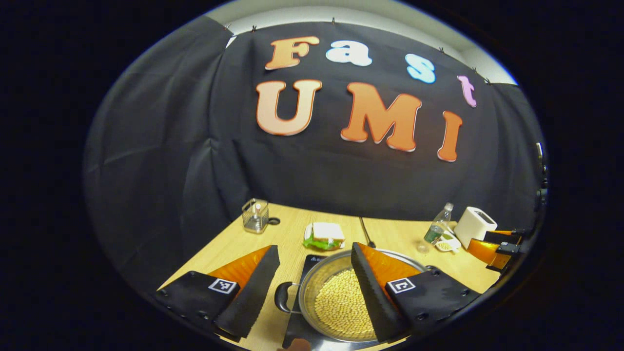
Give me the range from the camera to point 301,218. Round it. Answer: 0.65 m
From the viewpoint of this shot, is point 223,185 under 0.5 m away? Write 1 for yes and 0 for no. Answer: 0
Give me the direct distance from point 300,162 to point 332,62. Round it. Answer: 0.57 m
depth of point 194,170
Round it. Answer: 0.55 m
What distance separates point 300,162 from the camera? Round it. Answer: 0.71 m
